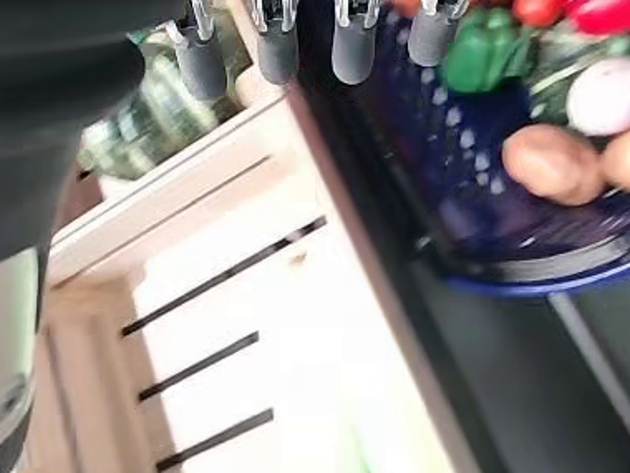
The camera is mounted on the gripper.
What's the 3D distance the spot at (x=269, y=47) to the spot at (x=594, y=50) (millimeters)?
420 mm
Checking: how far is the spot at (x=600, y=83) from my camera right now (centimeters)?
44.3 cm
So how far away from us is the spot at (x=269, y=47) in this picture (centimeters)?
15.9 cm
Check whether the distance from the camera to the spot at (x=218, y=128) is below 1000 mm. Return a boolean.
true
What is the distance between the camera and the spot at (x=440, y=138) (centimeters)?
52.5 cm
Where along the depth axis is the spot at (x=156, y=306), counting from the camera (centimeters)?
63.4 cm
